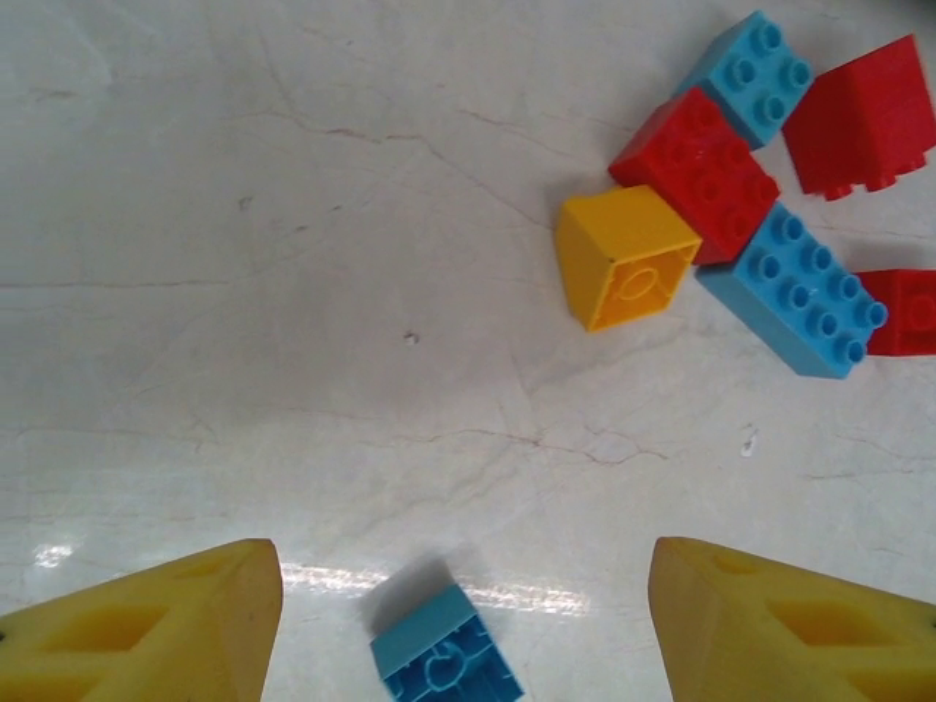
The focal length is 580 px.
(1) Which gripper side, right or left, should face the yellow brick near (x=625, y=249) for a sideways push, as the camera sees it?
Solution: right
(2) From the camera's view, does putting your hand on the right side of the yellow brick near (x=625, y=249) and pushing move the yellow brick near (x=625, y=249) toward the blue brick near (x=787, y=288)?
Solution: no
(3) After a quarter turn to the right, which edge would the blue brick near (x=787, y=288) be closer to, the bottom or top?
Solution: bottom
